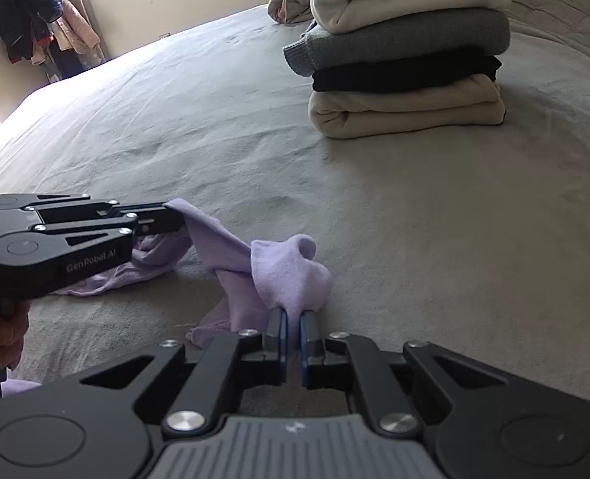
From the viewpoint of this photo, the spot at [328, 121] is 344mm away.
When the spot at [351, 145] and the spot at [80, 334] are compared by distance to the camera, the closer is the spot at [80, 334].
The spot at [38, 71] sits 2072mm from the camera.
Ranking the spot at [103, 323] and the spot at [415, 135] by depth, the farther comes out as the spot at [415, 135].
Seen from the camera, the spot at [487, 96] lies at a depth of 276mm.
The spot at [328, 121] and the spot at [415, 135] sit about 87mm from each other.
